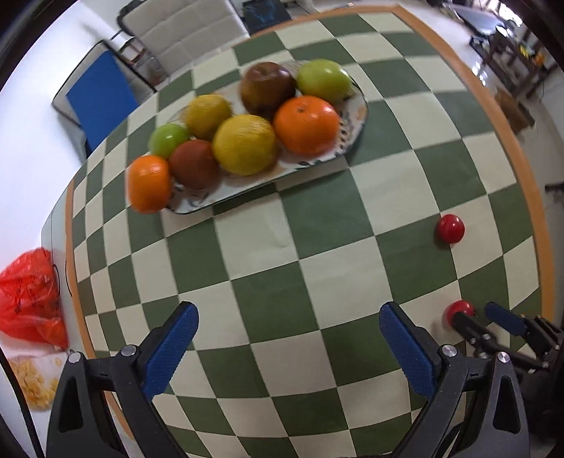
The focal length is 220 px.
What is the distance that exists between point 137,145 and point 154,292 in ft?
0.801

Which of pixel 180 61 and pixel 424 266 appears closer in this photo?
pixel 424 266

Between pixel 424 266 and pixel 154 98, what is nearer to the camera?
pixel 424 266

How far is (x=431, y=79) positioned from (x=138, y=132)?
0.470 m

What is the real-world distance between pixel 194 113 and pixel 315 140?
5.26 inches

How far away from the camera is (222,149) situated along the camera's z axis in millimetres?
188

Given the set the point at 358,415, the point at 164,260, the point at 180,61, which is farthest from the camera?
the point at 180,61

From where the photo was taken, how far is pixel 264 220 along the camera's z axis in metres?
0.232

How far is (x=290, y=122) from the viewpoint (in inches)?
7.17

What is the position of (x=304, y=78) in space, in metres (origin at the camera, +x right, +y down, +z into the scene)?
(0.022, -0.151, 0.186)

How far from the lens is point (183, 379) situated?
0.234 m

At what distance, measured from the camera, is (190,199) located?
0.241 meters

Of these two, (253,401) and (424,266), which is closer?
(424,266)

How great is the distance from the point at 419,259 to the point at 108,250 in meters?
0.442

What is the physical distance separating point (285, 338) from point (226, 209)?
154 mm

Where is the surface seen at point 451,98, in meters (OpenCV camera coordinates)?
(0.224, -0.178, 0.194)

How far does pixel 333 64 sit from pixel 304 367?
31.7cm

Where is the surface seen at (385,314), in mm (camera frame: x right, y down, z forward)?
(53, 44, 100)

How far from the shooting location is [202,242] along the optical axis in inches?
9.72

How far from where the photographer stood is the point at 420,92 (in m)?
0.206

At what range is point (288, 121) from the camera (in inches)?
7.18

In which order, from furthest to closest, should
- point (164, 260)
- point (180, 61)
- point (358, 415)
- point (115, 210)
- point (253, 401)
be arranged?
point (180, 61) → point (115, 210) → point (164, 260) → point (253, 401) → point (358, 415)

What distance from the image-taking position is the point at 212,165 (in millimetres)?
209
